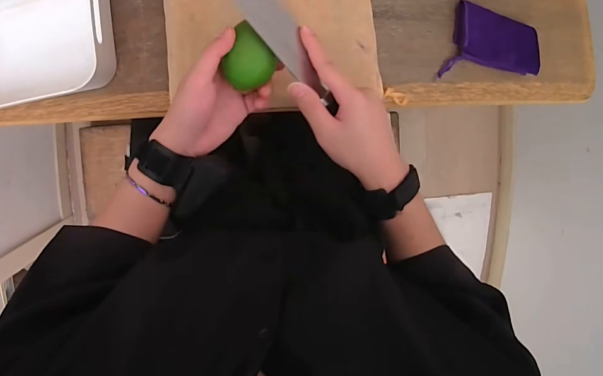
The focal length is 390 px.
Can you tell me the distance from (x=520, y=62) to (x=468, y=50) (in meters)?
0.097

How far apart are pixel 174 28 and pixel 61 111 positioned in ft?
0.650

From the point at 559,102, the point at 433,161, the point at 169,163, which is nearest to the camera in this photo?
the point at 169,163

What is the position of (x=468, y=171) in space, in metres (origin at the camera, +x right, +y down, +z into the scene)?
(0.661, -0.043, 1.421)

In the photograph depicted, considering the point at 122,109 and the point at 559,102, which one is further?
the point at 559,102

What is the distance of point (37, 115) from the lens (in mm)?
440

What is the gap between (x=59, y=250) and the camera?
1.097 feet

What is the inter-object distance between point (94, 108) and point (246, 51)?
0.249m

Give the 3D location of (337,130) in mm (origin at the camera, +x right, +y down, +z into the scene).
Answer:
(34, -53, 362)

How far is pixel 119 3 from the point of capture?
42.6 cm

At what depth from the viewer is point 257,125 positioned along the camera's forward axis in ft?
2.220

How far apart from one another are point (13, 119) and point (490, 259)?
5.680 ft

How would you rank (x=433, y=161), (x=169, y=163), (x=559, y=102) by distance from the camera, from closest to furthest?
(x=169, y=163) < (x=559, y=102) < (x=433, y=161)

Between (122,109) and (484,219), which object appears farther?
(484,219)

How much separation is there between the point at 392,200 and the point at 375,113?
0.086m

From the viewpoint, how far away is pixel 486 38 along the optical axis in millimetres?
491

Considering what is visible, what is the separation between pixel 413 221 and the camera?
0.384 meters

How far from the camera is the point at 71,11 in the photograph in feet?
1.413

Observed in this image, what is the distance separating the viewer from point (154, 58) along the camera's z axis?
1.470 ft

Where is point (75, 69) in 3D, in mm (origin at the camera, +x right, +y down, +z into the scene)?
(-309, -162, 451)

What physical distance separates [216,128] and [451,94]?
0.343 m

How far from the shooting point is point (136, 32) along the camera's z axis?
437 millimetres
